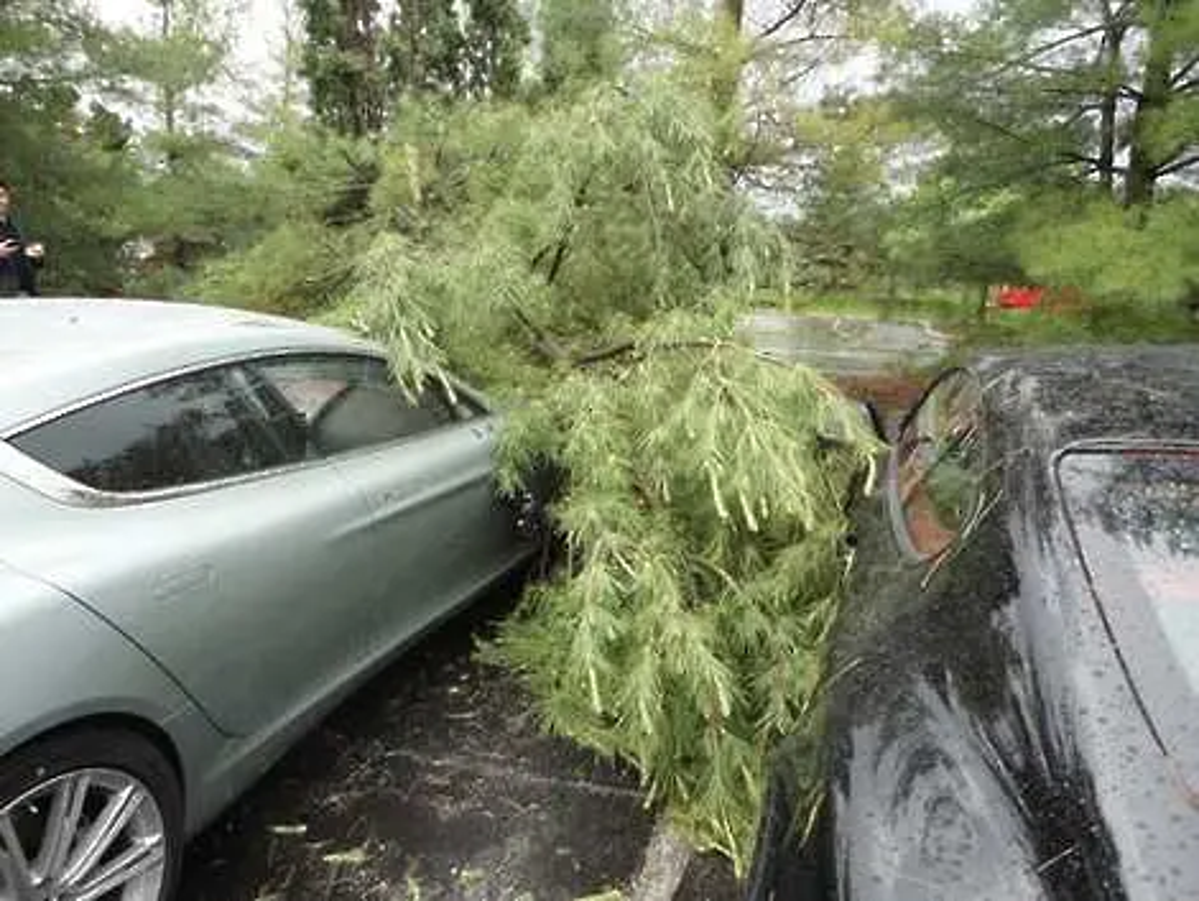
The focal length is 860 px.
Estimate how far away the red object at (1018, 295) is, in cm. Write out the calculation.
Endpoints: (995, 296), (1042, 297)
Physical size ~ 30.4 cm
Size in pixels = sqrt((1042 - 995)**2 + (297 - 296)**2) = 47 px
Depth = focal length * physical size / size in pixels = 860 * 30.4 / 47 = 556.3 cm
